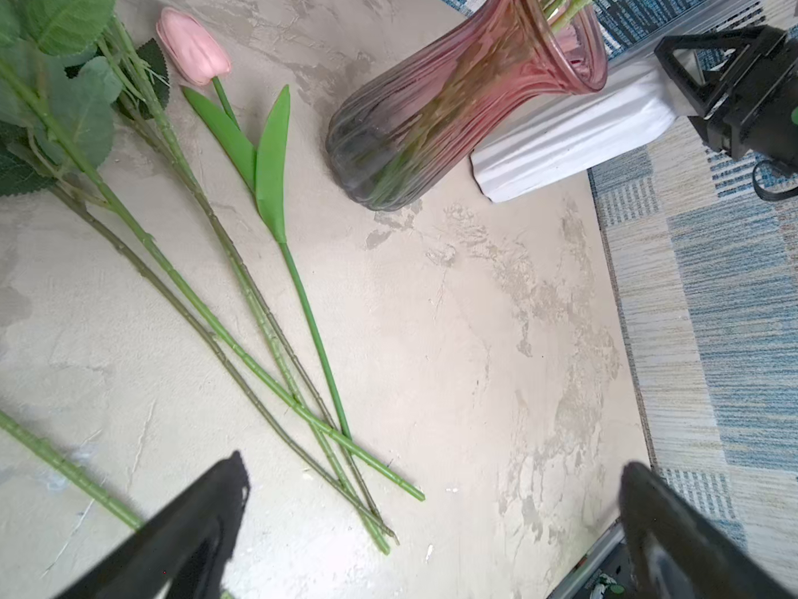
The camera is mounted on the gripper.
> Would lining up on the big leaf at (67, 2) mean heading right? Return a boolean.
False
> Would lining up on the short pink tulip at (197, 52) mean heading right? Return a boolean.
False
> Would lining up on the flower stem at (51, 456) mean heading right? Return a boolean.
False
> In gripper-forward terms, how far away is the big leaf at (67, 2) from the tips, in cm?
I'd say 16.1 cm.
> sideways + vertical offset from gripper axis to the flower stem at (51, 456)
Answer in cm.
Shift 19.4 cm left and 8.0 cm down.
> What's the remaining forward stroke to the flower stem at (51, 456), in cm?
7.0 cm ahead.
